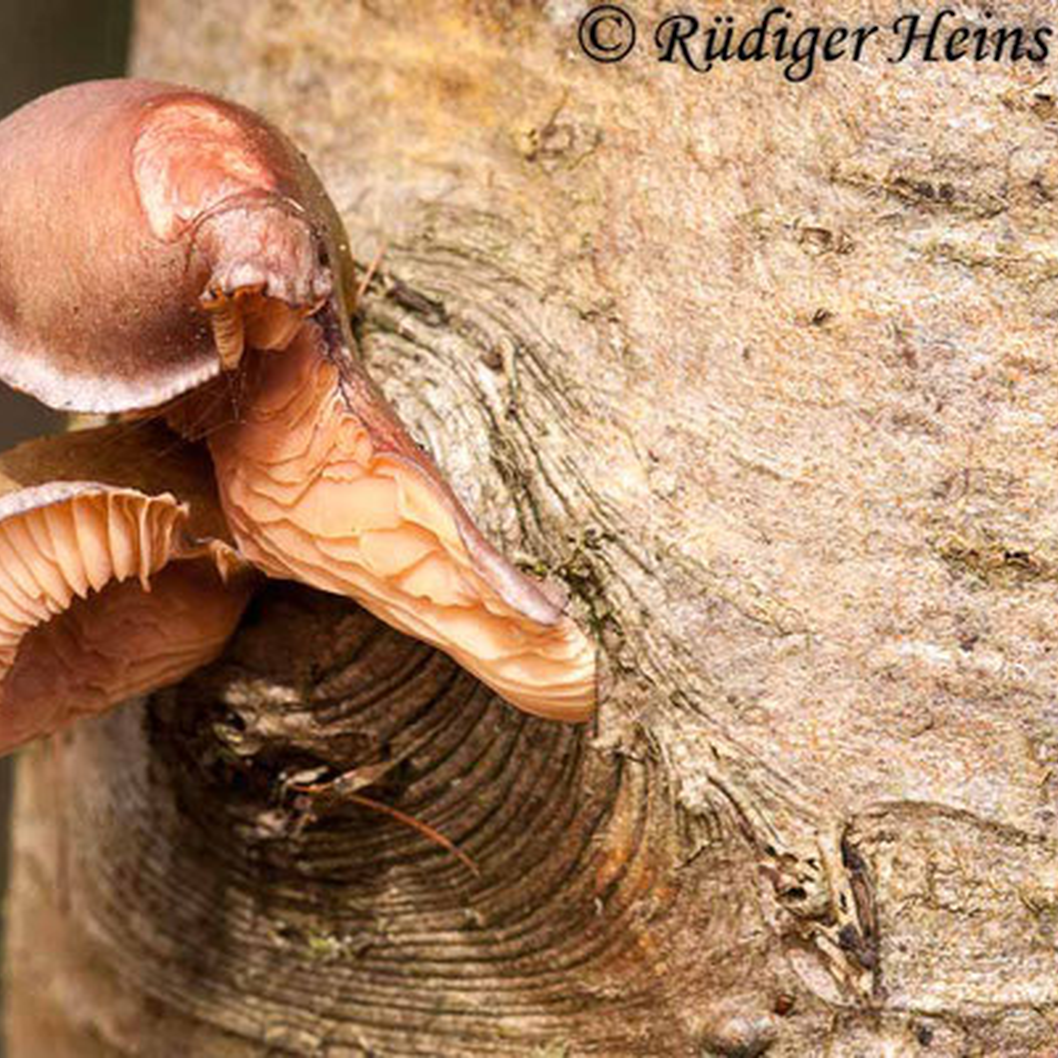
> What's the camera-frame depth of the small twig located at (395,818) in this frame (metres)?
0.19 metres.
